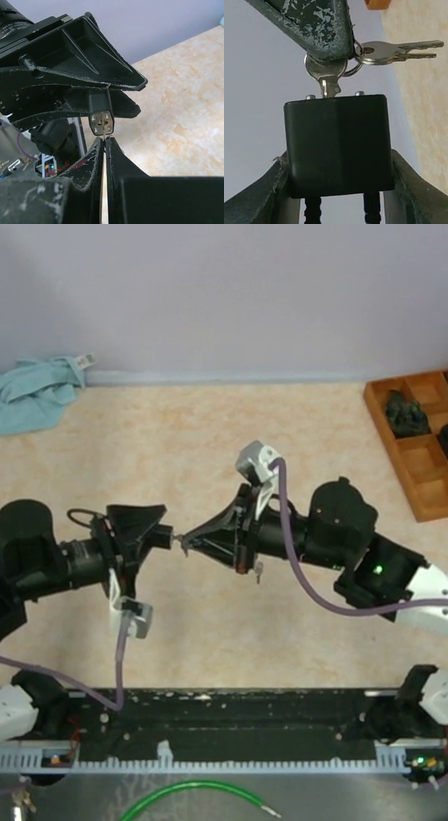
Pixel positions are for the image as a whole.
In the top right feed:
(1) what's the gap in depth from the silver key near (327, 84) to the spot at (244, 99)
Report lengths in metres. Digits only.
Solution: 0.618
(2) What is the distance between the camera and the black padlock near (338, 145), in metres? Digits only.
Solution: 0.107
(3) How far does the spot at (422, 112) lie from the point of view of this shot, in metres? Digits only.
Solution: 0.699
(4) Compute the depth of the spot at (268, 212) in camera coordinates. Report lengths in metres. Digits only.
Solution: 0.085
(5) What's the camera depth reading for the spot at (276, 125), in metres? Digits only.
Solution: 0.738
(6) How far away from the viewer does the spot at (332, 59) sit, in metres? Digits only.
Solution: 0.115
